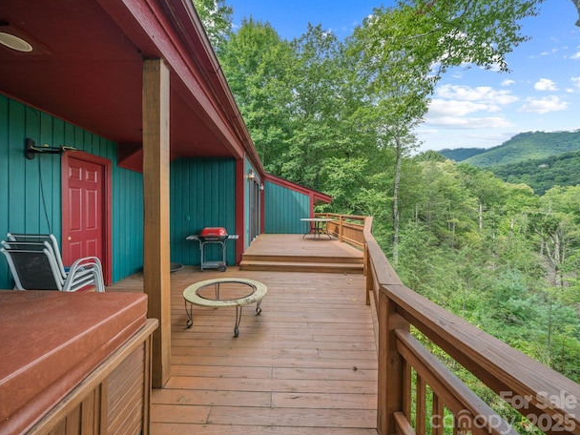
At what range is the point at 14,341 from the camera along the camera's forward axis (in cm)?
79

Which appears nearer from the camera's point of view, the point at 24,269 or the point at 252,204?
the point at 24,269

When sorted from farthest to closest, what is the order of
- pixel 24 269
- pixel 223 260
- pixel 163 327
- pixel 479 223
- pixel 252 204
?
pixel 479 223, pixel 252 204, pixel 223 260, pixel 24 269, pixel 163 327

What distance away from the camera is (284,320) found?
9.62ft

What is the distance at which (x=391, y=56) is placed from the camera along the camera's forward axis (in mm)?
6164

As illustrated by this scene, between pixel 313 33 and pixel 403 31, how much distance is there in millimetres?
10805

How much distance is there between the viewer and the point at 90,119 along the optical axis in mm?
3284

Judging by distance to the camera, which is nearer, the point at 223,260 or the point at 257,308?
the point at 257,308

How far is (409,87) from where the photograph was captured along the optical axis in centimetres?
605

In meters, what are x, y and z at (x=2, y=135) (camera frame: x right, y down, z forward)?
(-2.76, -0.78, 2.46)

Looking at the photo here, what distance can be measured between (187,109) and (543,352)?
8.39m

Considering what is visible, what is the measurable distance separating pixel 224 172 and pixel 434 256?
11661 millimetres

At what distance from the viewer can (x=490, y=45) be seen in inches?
212

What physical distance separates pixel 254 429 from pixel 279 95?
13.9 meters

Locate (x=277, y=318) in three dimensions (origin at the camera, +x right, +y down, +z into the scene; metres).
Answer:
(-0.15, 1.19, 2.98)

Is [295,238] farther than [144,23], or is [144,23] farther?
[295,238]

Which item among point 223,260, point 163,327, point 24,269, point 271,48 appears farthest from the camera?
point 271,48

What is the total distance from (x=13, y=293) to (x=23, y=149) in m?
2.34

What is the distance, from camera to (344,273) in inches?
194

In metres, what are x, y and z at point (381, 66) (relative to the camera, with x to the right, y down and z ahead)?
(2.20, -3.64, 6.09)

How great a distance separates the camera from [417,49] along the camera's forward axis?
5.27 m

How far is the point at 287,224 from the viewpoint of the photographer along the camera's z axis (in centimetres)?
1001

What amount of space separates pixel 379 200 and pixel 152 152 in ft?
41.5
